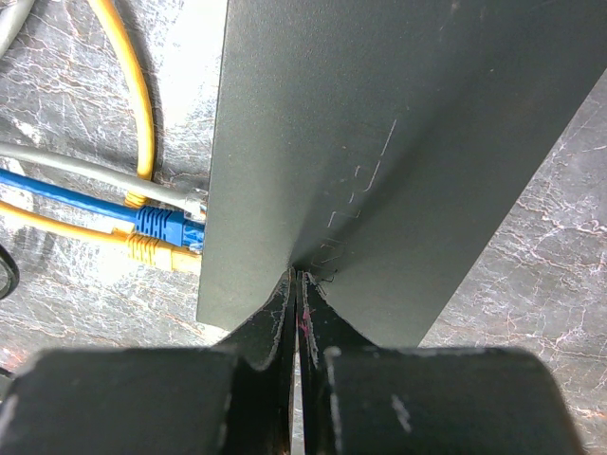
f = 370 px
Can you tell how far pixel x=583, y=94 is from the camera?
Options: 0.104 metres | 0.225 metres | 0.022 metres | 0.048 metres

0.104 metres

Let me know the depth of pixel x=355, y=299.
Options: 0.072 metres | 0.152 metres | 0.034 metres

0.152 metres

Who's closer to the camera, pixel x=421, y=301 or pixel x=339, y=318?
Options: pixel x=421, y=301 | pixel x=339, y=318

pixel x=339, y=318

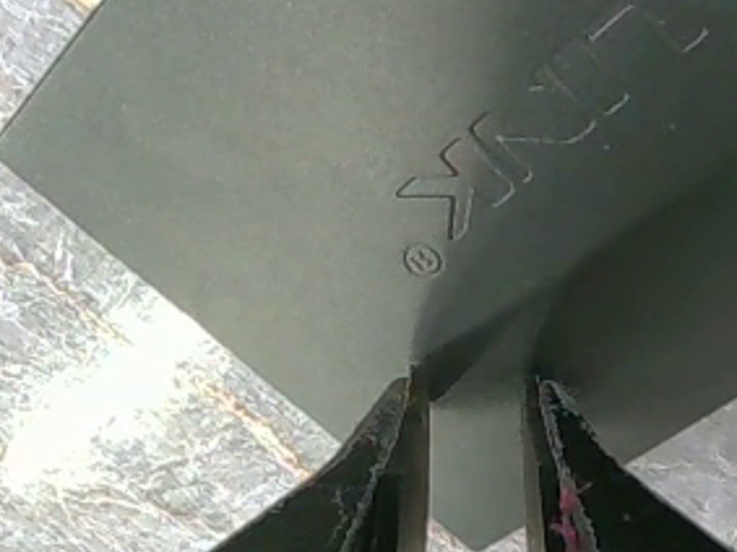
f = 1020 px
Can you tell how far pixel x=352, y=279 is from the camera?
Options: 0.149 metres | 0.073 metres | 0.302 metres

0.149 metres

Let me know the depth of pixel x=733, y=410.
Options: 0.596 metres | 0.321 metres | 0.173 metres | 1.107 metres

0.173 metres

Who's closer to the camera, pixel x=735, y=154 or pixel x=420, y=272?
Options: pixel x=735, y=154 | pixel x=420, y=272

pixel x=735, y=154

